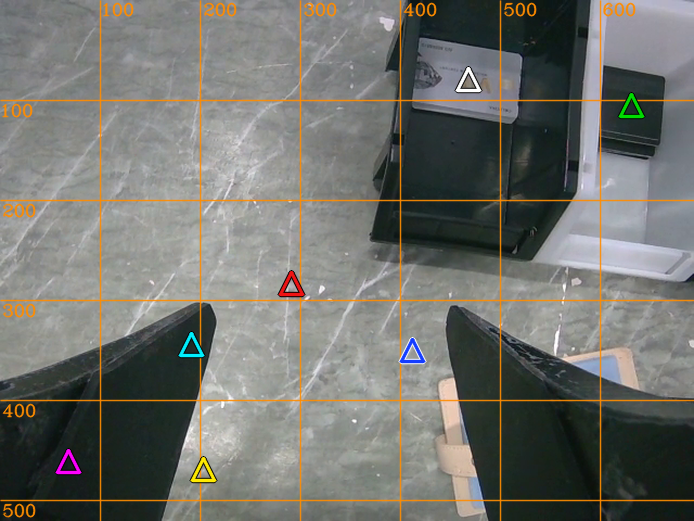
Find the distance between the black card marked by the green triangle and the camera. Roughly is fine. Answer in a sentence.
Looking through the camera, the black card marked by the green triangle is about 341mm away.

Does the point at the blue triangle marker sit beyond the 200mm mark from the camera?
yes

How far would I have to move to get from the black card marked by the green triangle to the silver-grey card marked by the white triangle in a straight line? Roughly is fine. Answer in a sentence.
The silver-grey card marked by the white triangle lies at a distance from the black card marked by the green triangle of about 136mm.

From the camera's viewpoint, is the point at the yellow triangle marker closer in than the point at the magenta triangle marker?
no

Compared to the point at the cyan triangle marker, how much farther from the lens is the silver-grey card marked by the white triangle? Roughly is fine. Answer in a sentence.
Relative to the camera, the silver-grey card marked by the white triangle is deeper than the point at the cyan triangle marker by 199mm.

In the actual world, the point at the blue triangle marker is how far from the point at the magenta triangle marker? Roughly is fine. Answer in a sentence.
A string stretched from the point at the blue triangle marker to the point at the magenta triangle marker would measure 272mm.

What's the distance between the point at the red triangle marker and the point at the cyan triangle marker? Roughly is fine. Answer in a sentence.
The point at the red triangle marker and the point at the cyan triangle marker sit about 190mm from each other.

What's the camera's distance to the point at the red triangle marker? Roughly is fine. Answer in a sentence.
The distance between the lens and the point at the red triangle marker is 324mm.

